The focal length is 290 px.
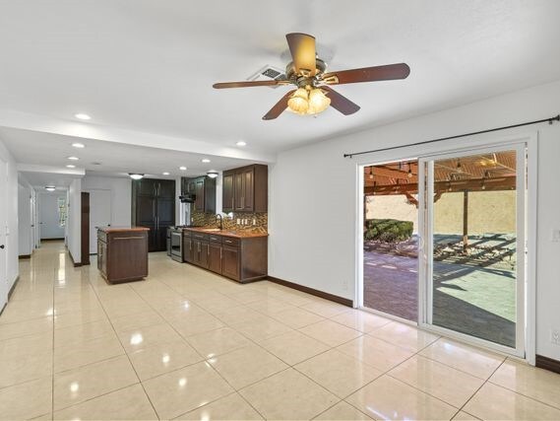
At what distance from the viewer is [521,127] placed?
9.12ft

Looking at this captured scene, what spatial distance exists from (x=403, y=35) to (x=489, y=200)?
2.20m

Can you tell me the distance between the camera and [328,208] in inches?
178

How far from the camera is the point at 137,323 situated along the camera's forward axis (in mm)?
3404

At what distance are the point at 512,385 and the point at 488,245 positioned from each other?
146 cm

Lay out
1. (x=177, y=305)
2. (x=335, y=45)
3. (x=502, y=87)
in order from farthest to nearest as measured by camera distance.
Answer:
(x=177, y=305), (x=502, y=87), (x=335, y=45)

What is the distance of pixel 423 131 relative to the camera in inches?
135

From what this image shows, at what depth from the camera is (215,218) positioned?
24.9 feet

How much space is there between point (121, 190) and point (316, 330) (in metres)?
8.01

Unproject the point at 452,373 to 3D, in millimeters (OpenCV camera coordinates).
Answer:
(1476, 1399, 2541)

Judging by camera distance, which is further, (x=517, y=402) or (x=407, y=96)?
(x=407, y=96)

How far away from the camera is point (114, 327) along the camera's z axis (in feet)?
10.8

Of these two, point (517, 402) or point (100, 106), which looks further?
point (100, 106)

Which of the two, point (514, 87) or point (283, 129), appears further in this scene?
point (283, 129)

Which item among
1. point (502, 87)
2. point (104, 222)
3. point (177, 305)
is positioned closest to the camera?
point (502, 87)

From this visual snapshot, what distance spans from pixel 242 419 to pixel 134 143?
3.48m

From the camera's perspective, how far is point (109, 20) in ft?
5.44

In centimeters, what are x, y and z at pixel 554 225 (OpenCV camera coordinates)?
(239, 13, 262)

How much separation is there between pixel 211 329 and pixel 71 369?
4.39 feet

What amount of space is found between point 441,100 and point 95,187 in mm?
9082

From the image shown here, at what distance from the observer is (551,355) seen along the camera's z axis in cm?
261

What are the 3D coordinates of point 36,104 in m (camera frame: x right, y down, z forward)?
(-2.52, -1.10, 2.87)

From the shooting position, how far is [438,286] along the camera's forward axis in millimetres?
3998
